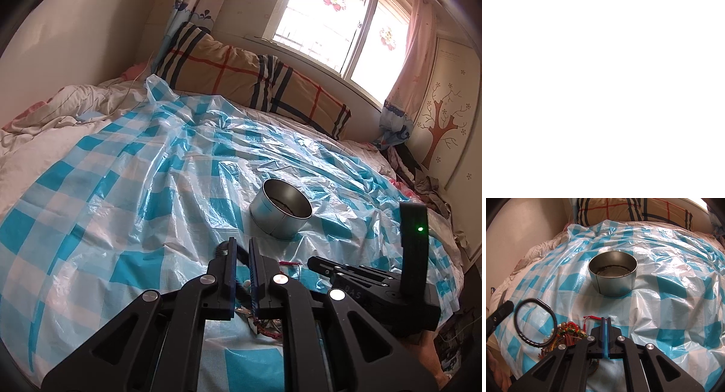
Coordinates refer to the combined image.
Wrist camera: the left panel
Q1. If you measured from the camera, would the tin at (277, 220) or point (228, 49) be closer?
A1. It looks like the tin at (277, 220) is nearer.

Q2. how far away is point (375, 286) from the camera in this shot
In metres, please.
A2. The depth is 0.118 m.

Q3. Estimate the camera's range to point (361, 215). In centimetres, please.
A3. 37.1 cm, roughly.

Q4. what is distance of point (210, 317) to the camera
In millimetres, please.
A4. Its depth is about 65 mm.

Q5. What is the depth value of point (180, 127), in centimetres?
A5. I'd estimate 47.6 cm.

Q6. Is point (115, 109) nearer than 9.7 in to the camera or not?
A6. No.

